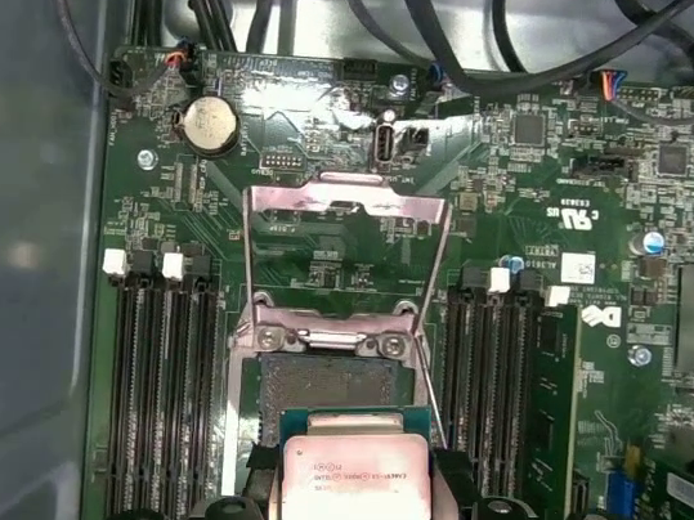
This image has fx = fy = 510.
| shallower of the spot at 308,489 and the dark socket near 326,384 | spot at 308,489 |
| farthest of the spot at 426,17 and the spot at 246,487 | spot at 426,17 |
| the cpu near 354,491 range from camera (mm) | 146 |
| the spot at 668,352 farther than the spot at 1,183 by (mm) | 72 |
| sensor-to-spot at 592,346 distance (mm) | 202 |
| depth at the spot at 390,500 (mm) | 146 |
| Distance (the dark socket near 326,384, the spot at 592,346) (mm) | 105 |
